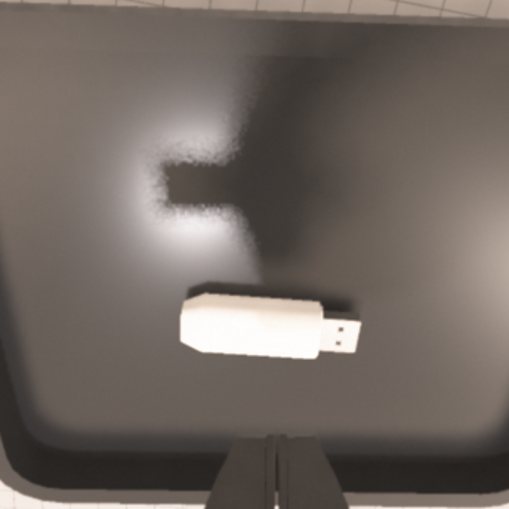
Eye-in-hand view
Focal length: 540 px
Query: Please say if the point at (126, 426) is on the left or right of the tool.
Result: Left
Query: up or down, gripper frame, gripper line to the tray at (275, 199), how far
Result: Up 1.8 inches
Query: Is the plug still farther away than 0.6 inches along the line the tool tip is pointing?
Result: Yes
